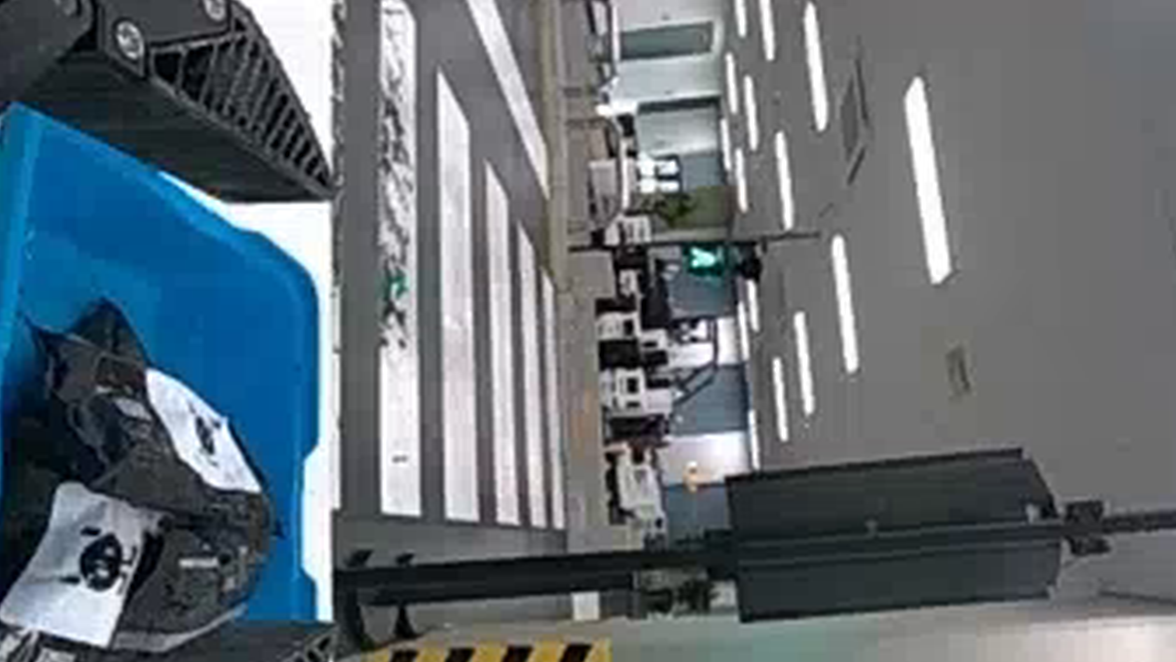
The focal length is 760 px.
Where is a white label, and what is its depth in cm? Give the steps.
Location: (194, 422)
Opposite edges: (170, 377), (230, 488)
Size in the image = √((230 − 170)² + (488 − 377)²) = 126 px
Real size ≈ 6.4 cm
Depth = focal length × real size / size in the image = 760 × 6.4 / 126 = 38.6 cm
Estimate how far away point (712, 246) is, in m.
7.197
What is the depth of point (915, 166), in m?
4.697
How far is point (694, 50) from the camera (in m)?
7.597
